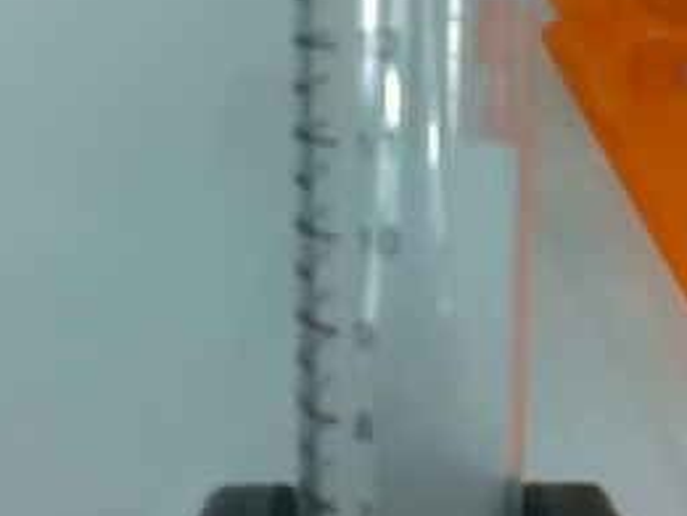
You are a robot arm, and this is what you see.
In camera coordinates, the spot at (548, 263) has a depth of 33 cm.
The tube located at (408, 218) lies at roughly 10 cm from the camera.
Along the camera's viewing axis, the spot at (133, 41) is 35 cm out.
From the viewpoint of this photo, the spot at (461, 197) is 10 cm away.
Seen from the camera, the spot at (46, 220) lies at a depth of 35 cm.
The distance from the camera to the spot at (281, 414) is 33 cm.
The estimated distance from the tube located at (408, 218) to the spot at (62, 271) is 25 cm.
